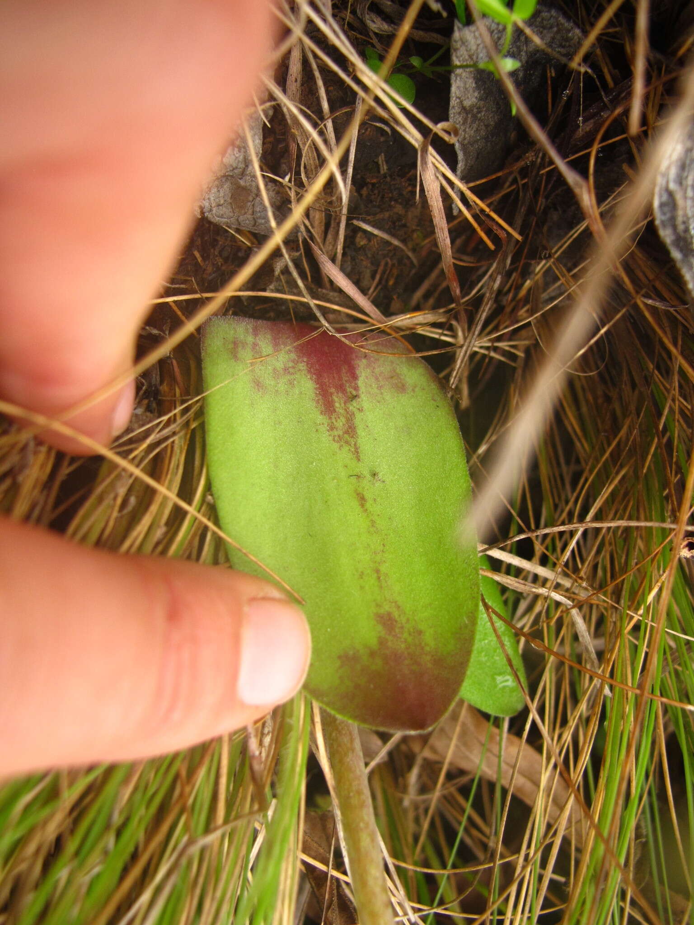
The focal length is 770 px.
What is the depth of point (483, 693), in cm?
10.8
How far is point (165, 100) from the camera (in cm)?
7.6
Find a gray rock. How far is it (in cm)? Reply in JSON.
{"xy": [489, 93], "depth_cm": 10.2}
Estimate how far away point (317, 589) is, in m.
0.09
